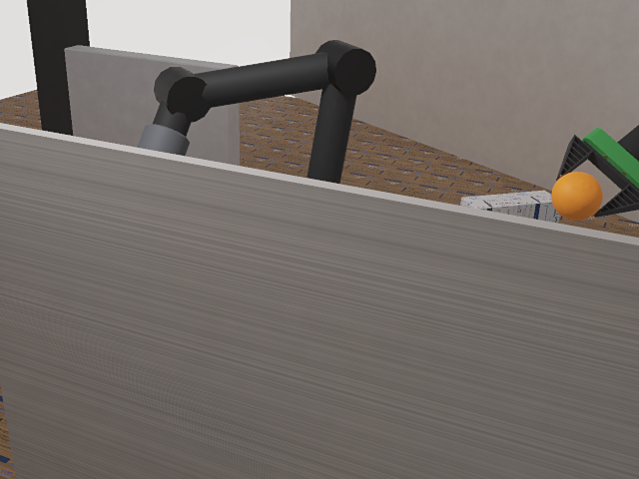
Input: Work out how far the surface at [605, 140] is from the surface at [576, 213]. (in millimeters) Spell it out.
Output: one hundred twenty-nine millimetres
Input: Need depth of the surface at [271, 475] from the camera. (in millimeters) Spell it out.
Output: one thousand sixty-one millimetres
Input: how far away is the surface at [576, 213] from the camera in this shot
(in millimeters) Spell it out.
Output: one thousand forty-six millimetres
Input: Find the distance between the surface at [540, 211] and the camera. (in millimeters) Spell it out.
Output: one thousand four hundred one millimetres
